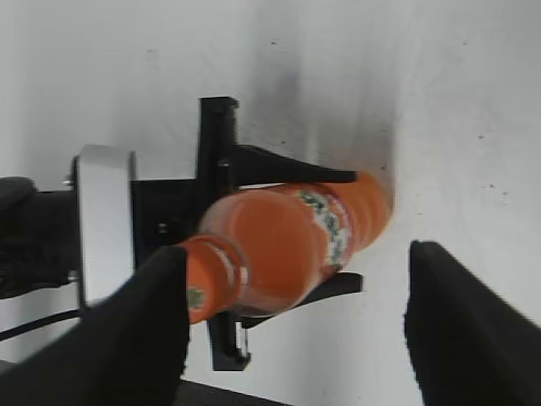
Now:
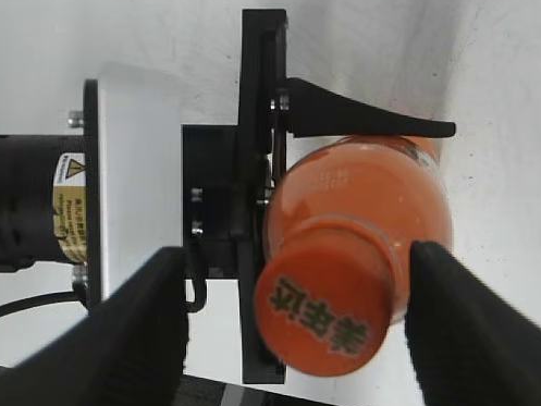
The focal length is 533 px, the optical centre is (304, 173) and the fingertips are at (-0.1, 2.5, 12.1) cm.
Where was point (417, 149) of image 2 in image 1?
[320, 192]
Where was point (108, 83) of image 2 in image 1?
[85, 158]
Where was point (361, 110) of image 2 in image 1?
[290, 164]
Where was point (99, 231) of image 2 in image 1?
[82, 259]
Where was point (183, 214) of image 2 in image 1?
[134, 246]
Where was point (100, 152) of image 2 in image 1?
[80, 205]
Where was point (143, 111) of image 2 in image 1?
[104, 174]
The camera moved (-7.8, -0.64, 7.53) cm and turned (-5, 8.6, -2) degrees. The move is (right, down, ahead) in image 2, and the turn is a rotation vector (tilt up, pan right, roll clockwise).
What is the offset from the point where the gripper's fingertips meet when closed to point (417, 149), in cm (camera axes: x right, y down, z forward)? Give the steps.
In image 1: (320, 192)
Lens distortion: small
With the camera's turn undone = (320, 192) rotated by (5, -8.6, 2) degrees = (240, 144)
Shift in x = 240 − 417 = -177 px
Pixels from centre = 240 − 304 = -64 px
Depth = (focal length × move right − pixels from centre × move ahead) / shift = (533 × (-7.8) − (-64) × 7.53) / (-177) = (-4157.4 − (-481.92)) / (-177) = -3675.48 / (-177) = 20.8 cm
Right of the camera = (x − centre x) × depth / focal length = (417 − 304) × 20.8 / 533 = 4.4 cm
Down from the camera = (y − centre y) × depth / focal length = (149 − 173) × 20.8 / 533 = -0.9 cm
Offset = (right, down, depth) − fingertips = (4.4, -0.9, 20.8) − (-0.1, 2.5, 12.1) = (4.5, -3.4, 8.7) cm
Would closing now pinch that exact spot? no
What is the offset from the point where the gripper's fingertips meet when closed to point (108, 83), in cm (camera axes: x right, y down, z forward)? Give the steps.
In image 1: (85, 158)
Lens distortion: small
With the camera's turn undone = (85, 158) rotated by (5, -8.6, 2) degrees = (-16, 98)
Shift in x = -16 − 108 = -124 px
Pixels from centre = -16 − 304 = -320 px
Depth = (focal length × move right − pixels from centre × move ahead) / shift = (533 × (-7.8) − (-320) × 7.53) / (-124) = (-4157.4 − (-2409.6)) / (-124) = -1747.8 / (-124) = 14.1 cm
Right of the camera = (x − centre x) × depth / focal length = (108 − 304) × 14.1 / 533 = -5.2 cm
Down from the camera = (y − centre y) × depth / focal length = (83 − 173) × 14.1 / 533 = -2.4 cm
Offset = (right, down, depth) − fingertips = (-5.2, -2.4, 14.1) − (-0.1, 2.5, 12.1) = (-5.1, -4.9, 2.0) cm
Would closing now pinch that exact spot? no
